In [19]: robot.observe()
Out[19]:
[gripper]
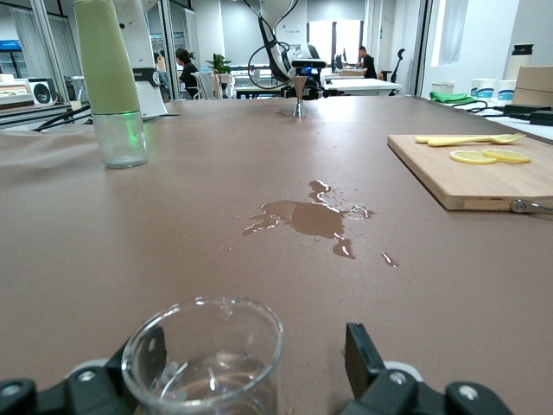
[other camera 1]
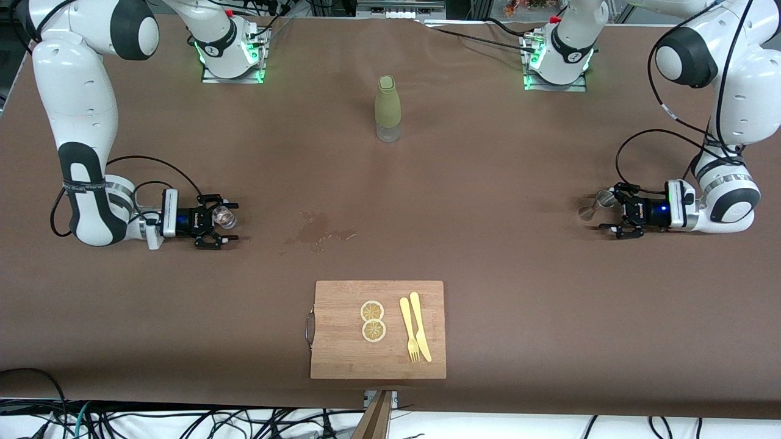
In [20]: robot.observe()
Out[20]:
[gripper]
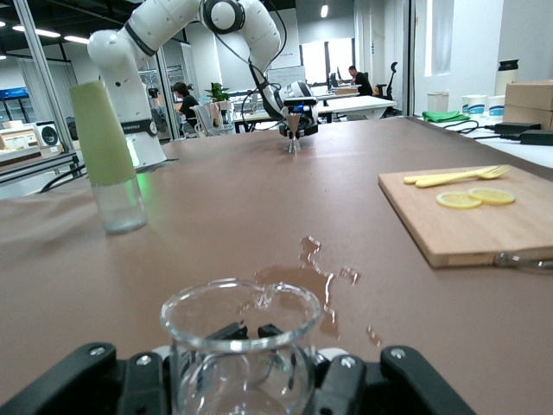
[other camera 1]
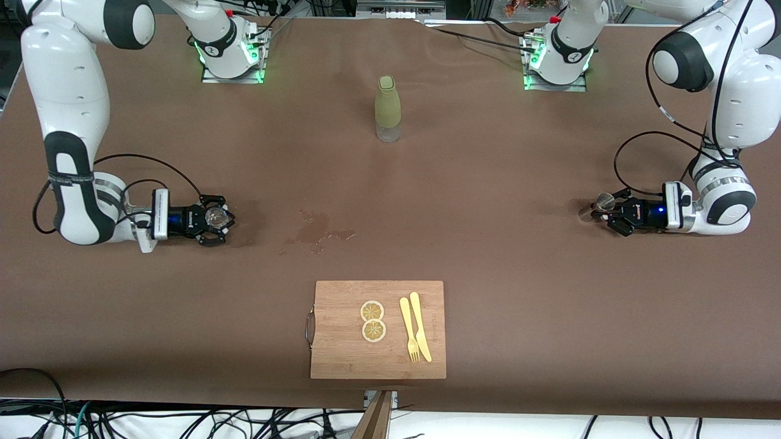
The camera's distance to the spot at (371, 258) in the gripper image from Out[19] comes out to 26.2 cm.
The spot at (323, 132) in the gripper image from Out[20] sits 137.4 cm from the camera.
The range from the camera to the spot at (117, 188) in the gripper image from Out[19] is 43.3 cm.
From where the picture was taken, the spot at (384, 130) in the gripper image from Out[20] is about 124.3 cm away.
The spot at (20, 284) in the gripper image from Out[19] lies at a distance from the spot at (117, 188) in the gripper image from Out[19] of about 21.1 cm.
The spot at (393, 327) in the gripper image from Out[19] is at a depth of 19.1 cm.
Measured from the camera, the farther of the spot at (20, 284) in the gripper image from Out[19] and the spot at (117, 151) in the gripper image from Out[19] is the spot at (117, 151) in the gripper image from Out[19].
